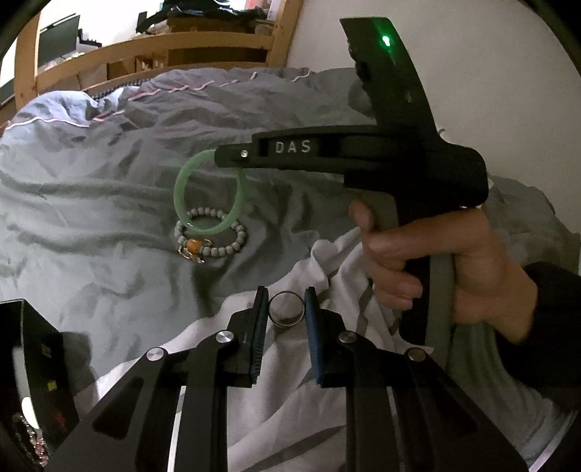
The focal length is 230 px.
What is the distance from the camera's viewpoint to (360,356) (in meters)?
0.067

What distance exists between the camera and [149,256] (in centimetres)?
17.9

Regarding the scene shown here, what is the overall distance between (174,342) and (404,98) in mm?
202

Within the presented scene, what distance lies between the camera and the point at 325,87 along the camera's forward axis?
55.5 cm

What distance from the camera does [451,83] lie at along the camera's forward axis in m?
0.435

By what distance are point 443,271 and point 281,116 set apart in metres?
0.401

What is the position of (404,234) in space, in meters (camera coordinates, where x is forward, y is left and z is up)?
(0.108, -0.059, 0.001)

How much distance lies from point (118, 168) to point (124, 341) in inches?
8.09

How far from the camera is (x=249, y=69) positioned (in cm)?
57.0

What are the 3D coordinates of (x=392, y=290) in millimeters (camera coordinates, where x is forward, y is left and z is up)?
(129, -63, -33)

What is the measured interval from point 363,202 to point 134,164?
262 mm

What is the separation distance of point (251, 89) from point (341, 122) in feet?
0.805

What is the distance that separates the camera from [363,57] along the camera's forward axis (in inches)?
3.31

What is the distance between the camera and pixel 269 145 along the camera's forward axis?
11.1 centimetres

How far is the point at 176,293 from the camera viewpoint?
0.162m

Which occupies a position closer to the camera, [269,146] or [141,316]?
[269,146]

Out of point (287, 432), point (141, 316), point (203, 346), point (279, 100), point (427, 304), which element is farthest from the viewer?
point (279, 100)

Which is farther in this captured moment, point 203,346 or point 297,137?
point 297,137

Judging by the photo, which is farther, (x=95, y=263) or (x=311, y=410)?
(x=95, y=263)

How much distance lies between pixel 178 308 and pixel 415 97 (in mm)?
203

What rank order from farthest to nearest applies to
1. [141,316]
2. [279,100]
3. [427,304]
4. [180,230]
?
1. [279,100]
2. [180,230]
3. [141,316]
4. [427,304]

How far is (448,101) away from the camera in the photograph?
47.4 centimetres

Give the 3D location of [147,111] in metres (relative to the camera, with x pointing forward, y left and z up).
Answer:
(0.317, 0.269, 0.237)
